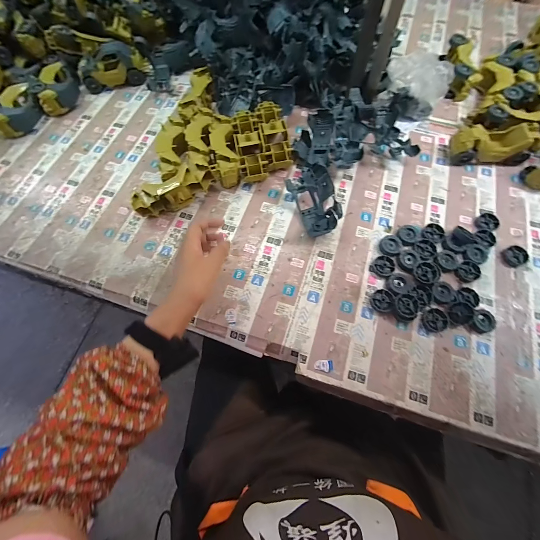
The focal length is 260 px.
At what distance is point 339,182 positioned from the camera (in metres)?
0.545

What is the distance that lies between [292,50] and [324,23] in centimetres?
14.0

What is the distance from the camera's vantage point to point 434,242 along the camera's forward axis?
48.2 cm

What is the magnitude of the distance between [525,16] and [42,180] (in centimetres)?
133.2

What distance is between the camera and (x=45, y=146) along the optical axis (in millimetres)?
627

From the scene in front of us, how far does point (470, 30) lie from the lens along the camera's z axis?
0.704m

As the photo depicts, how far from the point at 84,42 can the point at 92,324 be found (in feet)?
3.515

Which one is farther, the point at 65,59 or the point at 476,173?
the point at 65,59

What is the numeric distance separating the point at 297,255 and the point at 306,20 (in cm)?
55.0

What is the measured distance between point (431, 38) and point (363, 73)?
349 millimetres

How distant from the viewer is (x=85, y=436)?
0.253m

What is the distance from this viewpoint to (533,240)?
19.10 inches

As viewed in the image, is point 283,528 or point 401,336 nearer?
point 283,528

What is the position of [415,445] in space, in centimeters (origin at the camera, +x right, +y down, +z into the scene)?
(26.5, 32.0, 47.3)

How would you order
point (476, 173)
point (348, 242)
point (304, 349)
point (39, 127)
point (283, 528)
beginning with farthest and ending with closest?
1. point (39, 127)
2. point (476, 173)
3. point (348, 242)
4. point (304, 349)
5. point (283, 528)

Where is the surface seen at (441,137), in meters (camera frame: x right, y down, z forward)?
(0.383, -0.295, 0.577)

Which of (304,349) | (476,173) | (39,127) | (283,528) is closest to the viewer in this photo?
(283,528)

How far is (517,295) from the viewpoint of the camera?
0.454 m

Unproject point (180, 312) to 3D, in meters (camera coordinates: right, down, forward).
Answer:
(-0.109, 0.052, 0.316)

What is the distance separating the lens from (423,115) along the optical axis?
58.5 centimetres

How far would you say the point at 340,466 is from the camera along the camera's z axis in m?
0.411

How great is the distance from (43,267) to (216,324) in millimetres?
367

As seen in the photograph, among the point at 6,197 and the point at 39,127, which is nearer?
the point at 6,197
